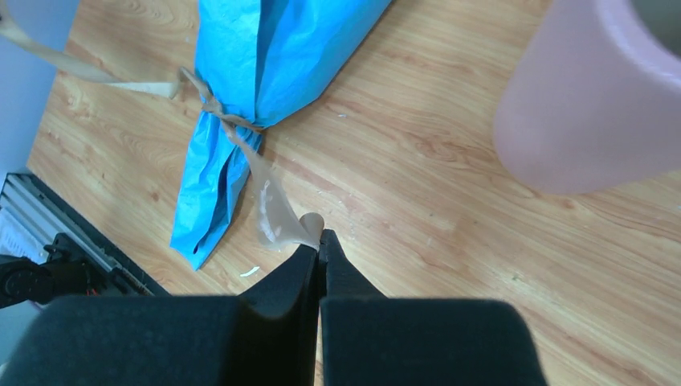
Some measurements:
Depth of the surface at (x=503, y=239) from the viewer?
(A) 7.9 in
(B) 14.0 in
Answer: (B)
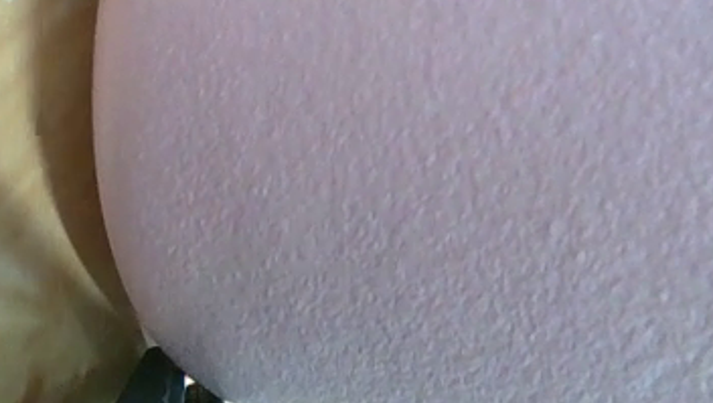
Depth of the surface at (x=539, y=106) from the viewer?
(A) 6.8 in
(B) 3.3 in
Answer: (B)
